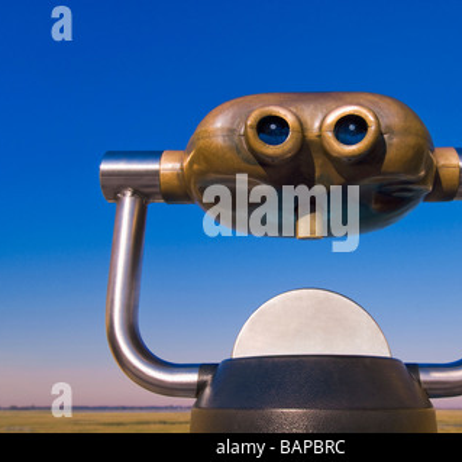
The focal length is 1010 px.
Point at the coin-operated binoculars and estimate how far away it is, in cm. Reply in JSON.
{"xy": [315, 325], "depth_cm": 142.2}
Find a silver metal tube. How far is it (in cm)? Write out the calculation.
Pixel: (129, 306)
Endpoints: (116, 196), (158, 393)
Size in the image = sqrt((158 - 116)**2 + (393 - 196)**2) = 201 px
Actual size ~ 29.2 cm
Distance from the camera = focal length * actual size / size in the image = 1010 * 29.2 / 201 = 146.7 cm
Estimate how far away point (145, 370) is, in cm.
144.4
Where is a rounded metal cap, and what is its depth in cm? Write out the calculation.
Pixel: (310, 328)
Endpoints: (242, 328), (380, 328)
Size in the image = 380 - 242 = 138 px
Actual size ~ 19.5 cm
Distance from the camera = focal length * actual size / size in the image = 1010 * 19.5 / 138 = 142.7 cm
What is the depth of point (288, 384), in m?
1.286
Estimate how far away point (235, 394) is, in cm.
130.8
